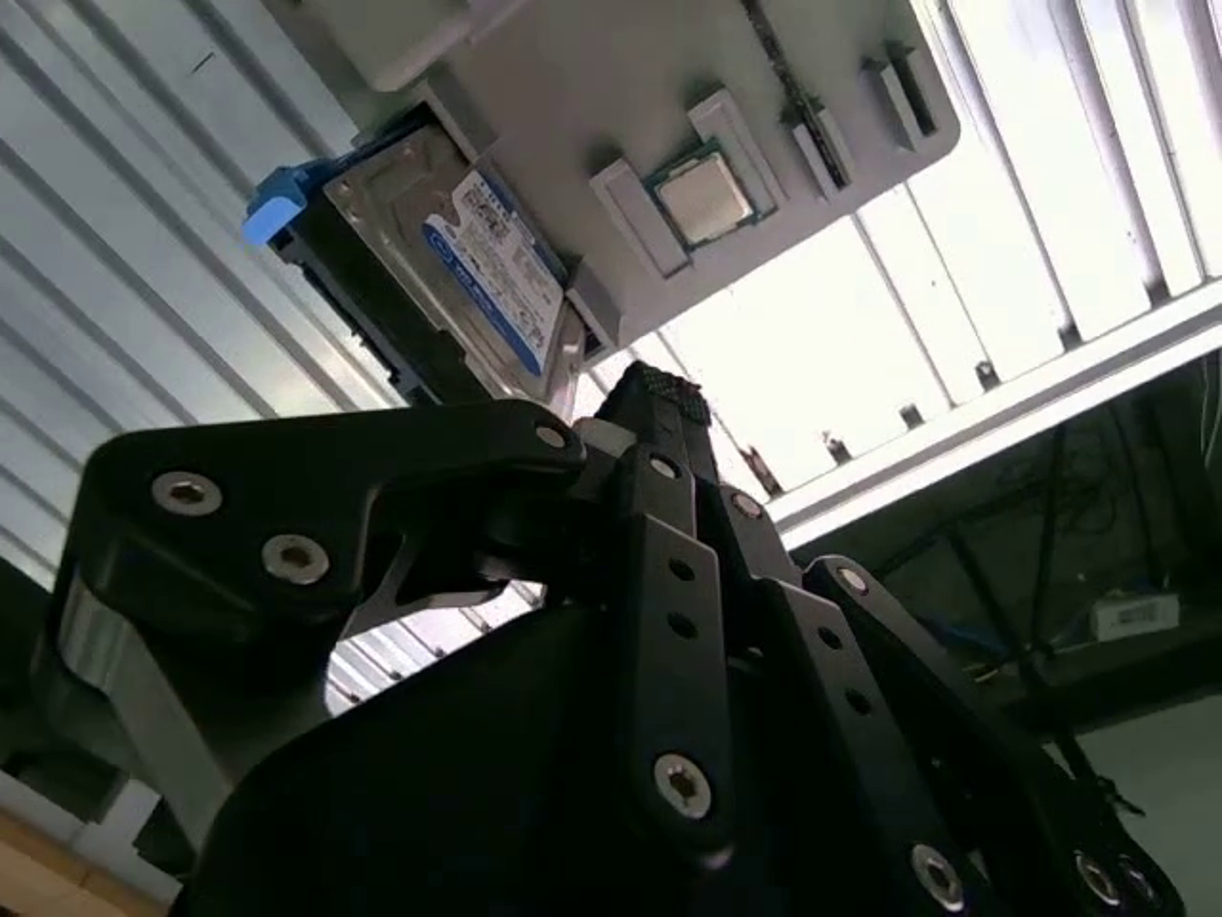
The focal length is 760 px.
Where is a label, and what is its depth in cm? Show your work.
Pixel: (489, 253)
Edges: (452, 201), (553, 333)
Apparent size = sqrt((553 - 452)^2 + (333 - 201)^2) = 166 px
Actual size ≈ 5.7 cm
Depth = focal length * actual size / apparent size = 760 * 5.7 / 166 = 26.1 cm
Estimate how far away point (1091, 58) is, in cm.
29.8
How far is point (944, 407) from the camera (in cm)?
38.1
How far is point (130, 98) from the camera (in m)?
0.321
